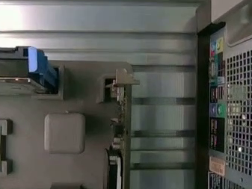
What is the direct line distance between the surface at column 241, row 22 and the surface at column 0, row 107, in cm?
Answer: 27.7 cm.
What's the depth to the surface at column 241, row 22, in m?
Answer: 0.318 m.
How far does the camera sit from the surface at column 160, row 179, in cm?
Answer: 36.1 cm.
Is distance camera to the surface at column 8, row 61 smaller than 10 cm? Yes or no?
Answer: No.
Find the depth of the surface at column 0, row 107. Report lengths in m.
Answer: 0.333 m.
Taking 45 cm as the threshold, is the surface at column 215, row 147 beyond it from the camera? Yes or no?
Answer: No.
